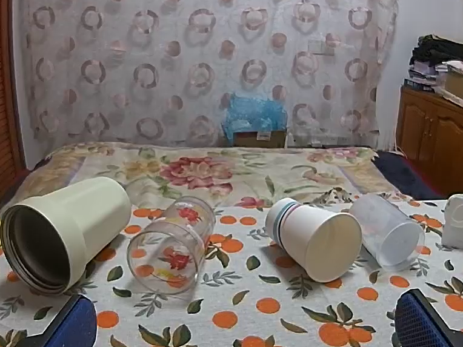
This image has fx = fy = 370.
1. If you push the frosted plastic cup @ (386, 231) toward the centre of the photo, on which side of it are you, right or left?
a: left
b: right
b
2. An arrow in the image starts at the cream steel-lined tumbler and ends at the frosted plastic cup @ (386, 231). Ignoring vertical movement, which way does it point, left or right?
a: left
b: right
b
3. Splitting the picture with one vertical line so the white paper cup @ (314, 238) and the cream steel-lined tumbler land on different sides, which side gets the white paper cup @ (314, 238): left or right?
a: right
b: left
a
